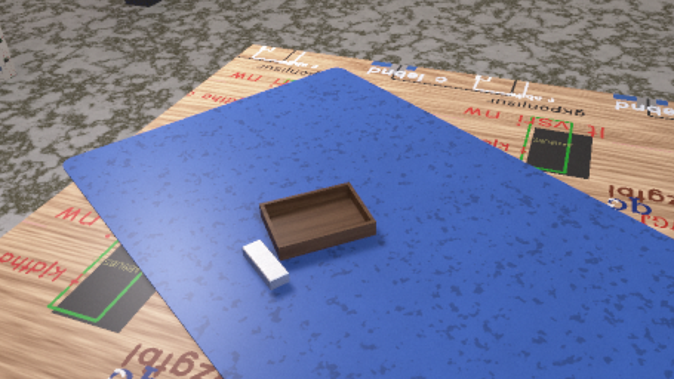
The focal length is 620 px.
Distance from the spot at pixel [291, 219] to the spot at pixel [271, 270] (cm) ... 7.4
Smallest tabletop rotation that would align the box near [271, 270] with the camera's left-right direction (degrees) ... 57
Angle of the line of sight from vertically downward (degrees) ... 54
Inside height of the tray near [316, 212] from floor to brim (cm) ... 1.1
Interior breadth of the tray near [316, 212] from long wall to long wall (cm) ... 5.9
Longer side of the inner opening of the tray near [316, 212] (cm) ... 8.1
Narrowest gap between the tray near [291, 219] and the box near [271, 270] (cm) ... 0.5
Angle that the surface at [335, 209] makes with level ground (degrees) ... 0
